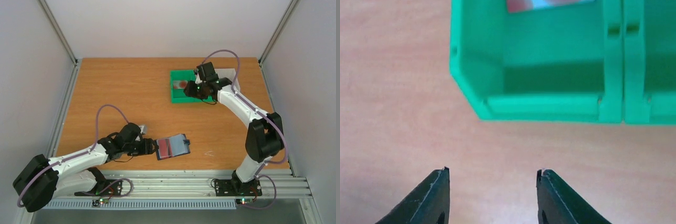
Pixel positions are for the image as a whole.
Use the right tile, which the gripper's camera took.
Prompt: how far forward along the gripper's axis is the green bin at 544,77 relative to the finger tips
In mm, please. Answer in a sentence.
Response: The approach depth from the fingertips to the green bin at 544,77 is about 151 mm.

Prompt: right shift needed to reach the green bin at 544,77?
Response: yes

